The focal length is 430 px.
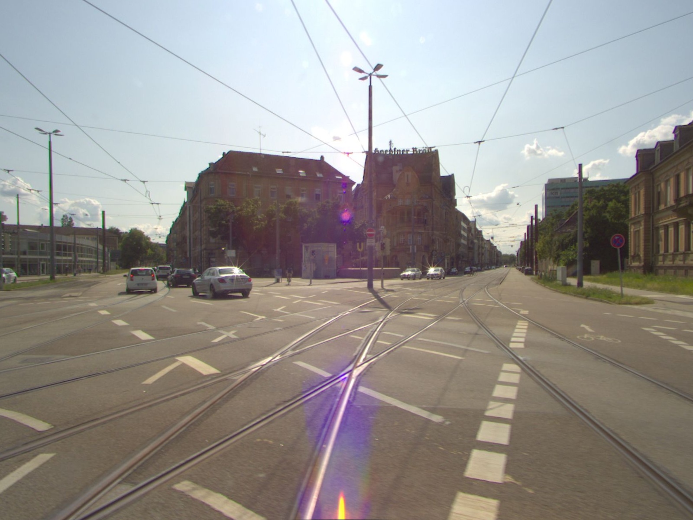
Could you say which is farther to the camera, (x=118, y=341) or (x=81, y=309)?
(x=81, y=309)

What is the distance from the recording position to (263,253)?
68339 mm

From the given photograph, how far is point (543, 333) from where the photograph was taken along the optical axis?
948 centimetres

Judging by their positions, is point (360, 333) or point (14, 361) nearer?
point (14, 361)

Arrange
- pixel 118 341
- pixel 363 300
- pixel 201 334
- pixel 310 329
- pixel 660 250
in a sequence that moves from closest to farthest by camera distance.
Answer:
1. pixel 118 341
2. pixel 201 334
3. pixel 310 329
4. pixel 363 300
5. pixel 660 250

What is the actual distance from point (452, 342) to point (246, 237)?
53.1 m

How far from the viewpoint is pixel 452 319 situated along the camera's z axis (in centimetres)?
1203

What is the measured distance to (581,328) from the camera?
1054 centimetres

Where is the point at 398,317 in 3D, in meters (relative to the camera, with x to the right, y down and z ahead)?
(1.48, 1.60, 12.26)

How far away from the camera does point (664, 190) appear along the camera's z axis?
136ft

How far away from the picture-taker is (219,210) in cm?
5869

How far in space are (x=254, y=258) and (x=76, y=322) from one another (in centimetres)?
5725

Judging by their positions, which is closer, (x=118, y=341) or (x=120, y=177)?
(x=118, y=341)

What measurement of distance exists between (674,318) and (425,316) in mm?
8011

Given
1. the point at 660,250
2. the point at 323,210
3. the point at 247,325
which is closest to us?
the point at 247,325

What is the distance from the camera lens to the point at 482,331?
9.79m

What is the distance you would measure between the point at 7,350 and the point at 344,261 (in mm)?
67001

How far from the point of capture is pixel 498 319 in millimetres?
11899

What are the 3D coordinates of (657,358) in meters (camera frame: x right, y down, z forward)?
(5.12, 1.56, 7.06)

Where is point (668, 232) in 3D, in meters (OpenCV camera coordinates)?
(30.85, -2.50, 41.25)

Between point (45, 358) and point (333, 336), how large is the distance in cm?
519

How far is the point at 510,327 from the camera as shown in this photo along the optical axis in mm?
10307

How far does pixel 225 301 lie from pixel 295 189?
182 feet
